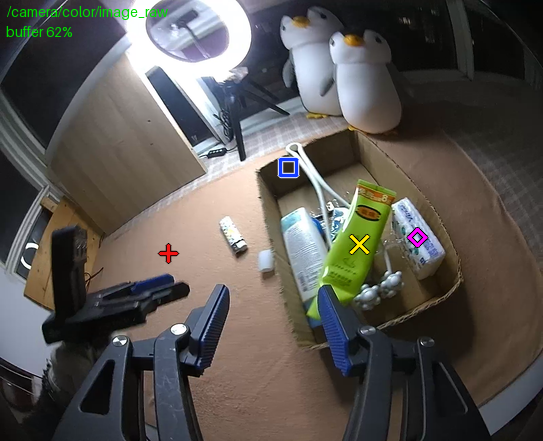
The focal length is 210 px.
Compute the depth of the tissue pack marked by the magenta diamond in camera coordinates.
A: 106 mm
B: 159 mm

B

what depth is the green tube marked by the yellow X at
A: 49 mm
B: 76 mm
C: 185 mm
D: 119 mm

C

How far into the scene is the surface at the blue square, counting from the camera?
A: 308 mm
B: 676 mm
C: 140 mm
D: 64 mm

A

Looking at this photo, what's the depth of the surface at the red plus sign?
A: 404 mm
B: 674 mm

A

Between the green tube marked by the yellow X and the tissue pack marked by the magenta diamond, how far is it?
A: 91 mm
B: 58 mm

B

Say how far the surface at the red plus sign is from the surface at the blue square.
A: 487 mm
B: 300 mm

B

